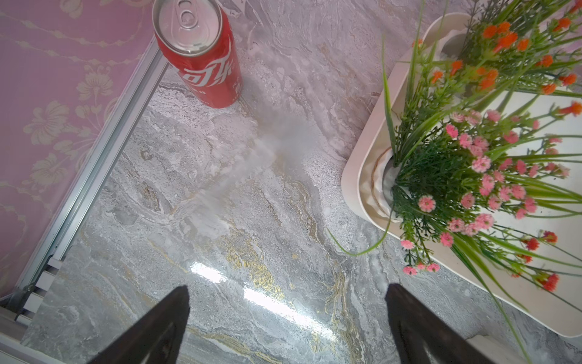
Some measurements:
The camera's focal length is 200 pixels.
- lateral correction for the red can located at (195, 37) (centimetres; positive means right): -7.6
- the pink plant located at (427, 203) vertical offset from gripper line, gripper frame (centimetres; positive means up): 0.2
- the pink plant located at (427, 203) offset left or right of the gripper (centimetres; count right as positive): 10.6
- jaw tips to the pink plant located at (427, 203) forward along the gripper's axis (centimetres): 6.8
